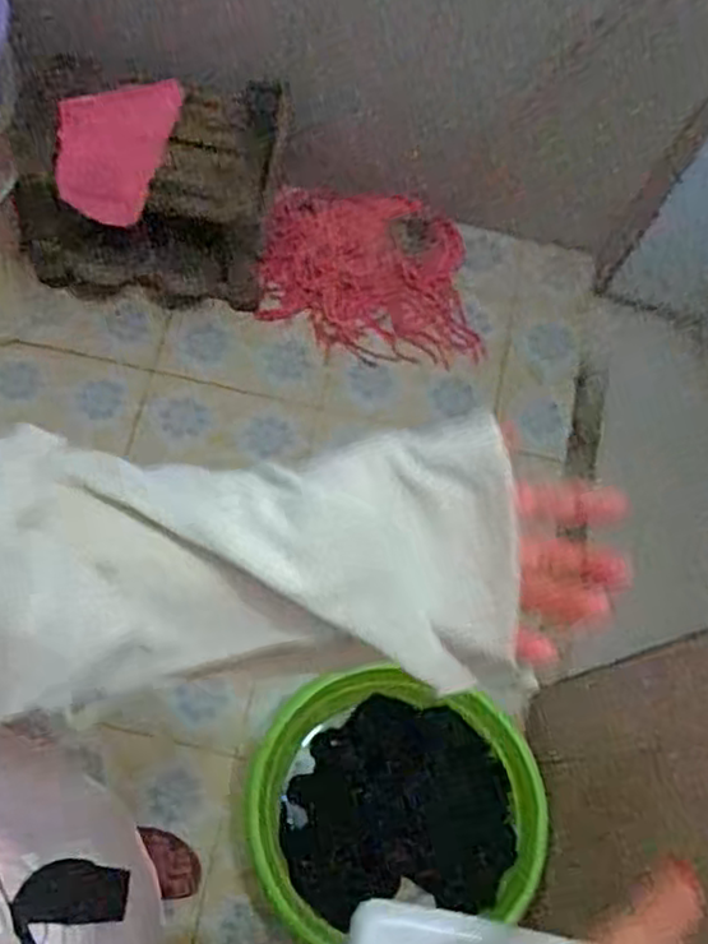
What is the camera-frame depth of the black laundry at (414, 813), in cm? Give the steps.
Edges: (279, 837), (517, 837)
Actual size across the view ≈ 34.7 cm
Apparent size = 517 - 279 = 238 px
Focal length ≈ 850 px
Distance = focal length * actual size / apparent size = 850 * 34.7 / 238 = 123.9 cm
